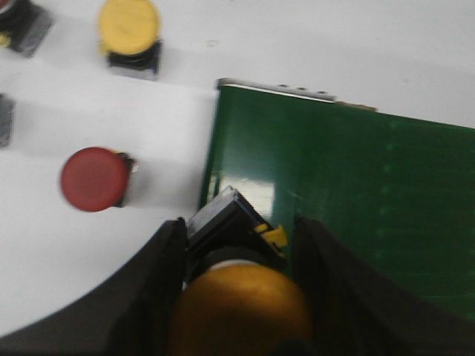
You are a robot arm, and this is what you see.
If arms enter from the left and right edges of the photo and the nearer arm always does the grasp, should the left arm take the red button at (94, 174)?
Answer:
yes
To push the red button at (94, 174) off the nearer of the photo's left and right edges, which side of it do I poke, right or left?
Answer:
right
